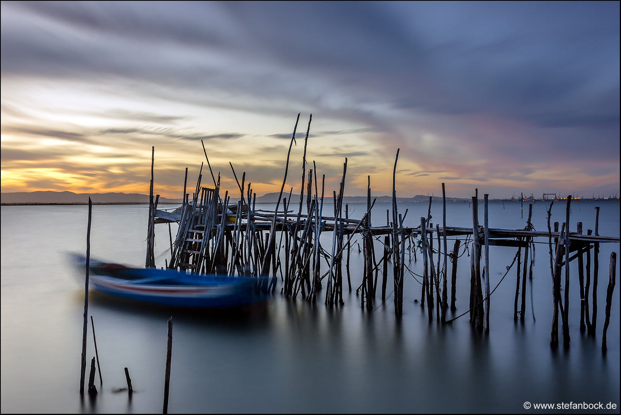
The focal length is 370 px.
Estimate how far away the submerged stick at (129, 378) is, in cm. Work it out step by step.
Edges: (126, 367), (131, 393)
True size ~ 40.6 cm
Apparent size = sqrt((131 - 126)**2 + (393 - 367)**2) = 26 px
Depth = focal length * true size / apparent size = 370 * 40.6 / 26 = 577.8 cm
